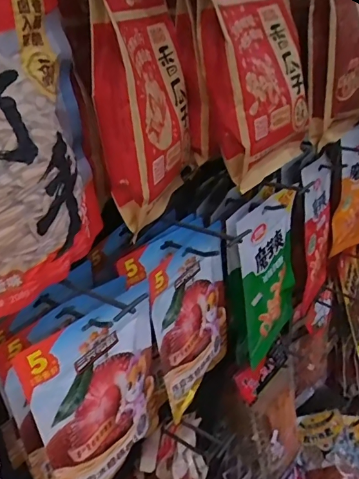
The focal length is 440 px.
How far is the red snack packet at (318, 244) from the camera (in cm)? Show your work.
Endpoints: (312, 162), (310, 307)
Physical span ≈ 24.2 cm
Span in the image = √((312 − 310)² + (307 − 162)²) = 145 px
Distance = focal length × physical span ÷ span in the image = 440 × 24.2 ÷ 145 = 73.4 cm
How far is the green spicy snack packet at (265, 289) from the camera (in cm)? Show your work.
Endpoints: (266, 199), (263, 359)
Physical span ≈ 23.4 cm
Span in the image = √((266 − 263)² + (359 − 199)²) = 160 px
Distance = focal length × physical span ÷ span in the image = 440 × 23.4 ÷ 160 = 64.3 cm
